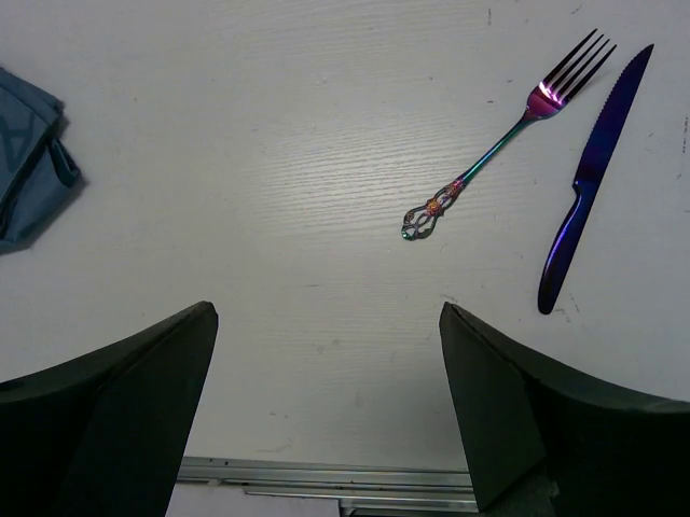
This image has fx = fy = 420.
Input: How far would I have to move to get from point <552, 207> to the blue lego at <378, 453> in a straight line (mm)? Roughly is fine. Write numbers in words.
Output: not found
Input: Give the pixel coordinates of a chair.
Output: not in frame
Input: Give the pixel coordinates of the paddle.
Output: paddle not visible
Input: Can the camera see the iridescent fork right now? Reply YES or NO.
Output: YES
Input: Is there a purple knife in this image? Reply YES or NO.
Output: YES
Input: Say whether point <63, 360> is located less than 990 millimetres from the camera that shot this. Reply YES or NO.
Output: YES
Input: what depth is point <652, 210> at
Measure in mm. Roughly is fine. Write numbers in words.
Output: three hundred twelve millimetres
